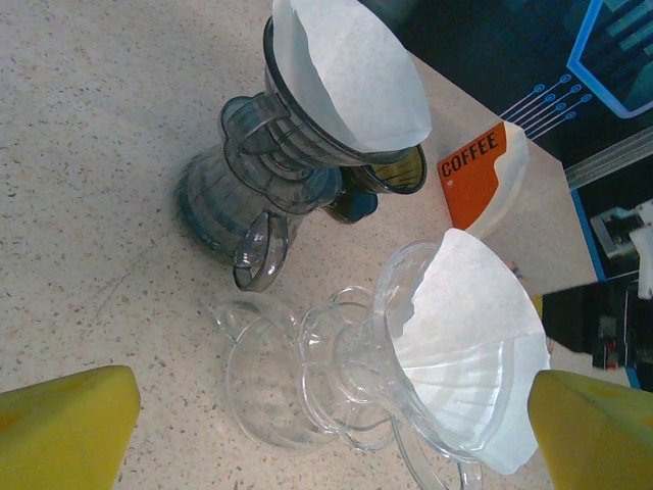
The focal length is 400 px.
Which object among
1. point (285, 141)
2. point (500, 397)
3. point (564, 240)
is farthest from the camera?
point (564, 240)

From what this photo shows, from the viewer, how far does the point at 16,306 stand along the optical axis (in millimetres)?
238

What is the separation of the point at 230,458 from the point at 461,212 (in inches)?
16.08

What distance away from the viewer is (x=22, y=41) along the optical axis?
11.88 inches

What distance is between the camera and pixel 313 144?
0.208 m

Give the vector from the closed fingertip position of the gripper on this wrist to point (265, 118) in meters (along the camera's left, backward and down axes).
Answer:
(0.031, -0.099, -0.095)

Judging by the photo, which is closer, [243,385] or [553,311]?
[243,385]

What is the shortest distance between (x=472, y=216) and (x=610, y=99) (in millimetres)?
483

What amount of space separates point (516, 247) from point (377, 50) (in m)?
0.495

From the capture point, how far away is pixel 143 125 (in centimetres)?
33.3

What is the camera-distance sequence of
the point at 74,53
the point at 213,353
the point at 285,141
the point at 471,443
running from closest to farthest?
the point at 471,443, the point at 285,141, the point at 213,353, the point at 74,53

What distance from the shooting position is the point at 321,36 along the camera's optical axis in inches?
8.23

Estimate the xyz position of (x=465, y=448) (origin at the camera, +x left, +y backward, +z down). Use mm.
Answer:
(-59, -167, 86)

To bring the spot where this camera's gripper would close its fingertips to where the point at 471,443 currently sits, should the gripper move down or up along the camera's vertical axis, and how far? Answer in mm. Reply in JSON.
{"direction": "down", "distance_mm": 55}

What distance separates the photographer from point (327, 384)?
1.092 feet

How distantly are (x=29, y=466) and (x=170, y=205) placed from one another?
0.277 metres

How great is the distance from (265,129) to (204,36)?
0.275 meters

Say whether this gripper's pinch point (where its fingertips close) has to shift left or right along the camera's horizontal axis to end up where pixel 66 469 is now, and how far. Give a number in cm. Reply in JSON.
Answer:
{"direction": "left", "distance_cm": 4.8}

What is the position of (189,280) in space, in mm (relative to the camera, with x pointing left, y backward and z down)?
(106, -306, 28)

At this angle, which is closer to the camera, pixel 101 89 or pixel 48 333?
pixel 48 333

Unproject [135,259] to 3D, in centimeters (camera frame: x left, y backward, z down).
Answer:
(13.9, -28.8, 1.1)

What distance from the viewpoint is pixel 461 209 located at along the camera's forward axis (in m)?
0.533

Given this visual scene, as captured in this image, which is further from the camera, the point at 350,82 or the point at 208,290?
the point at 208,290

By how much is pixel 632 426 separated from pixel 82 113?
366 millimetres

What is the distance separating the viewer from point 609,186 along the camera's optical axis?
0.863 m

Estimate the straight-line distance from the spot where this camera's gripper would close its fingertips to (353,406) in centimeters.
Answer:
26.4

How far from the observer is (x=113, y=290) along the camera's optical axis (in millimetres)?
272
